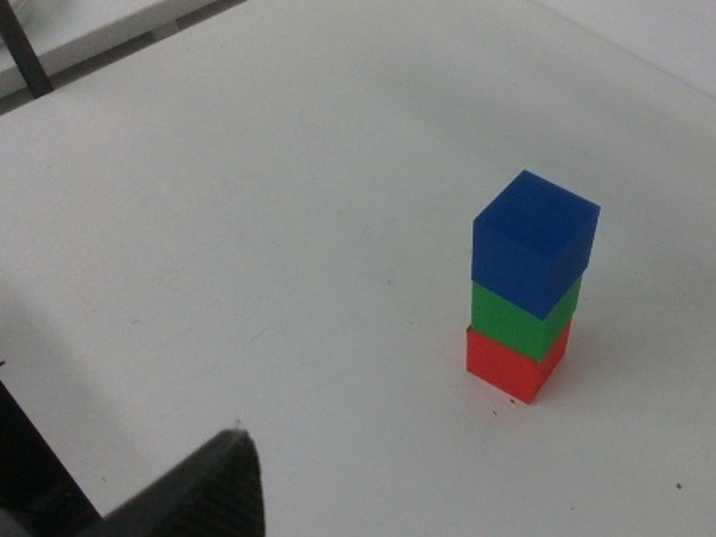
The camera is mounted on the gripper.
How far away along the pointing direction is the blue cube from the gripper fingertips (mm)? ~285 millimetres
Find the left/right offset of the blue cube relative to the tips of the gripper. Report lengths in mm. right: 36 millimetres
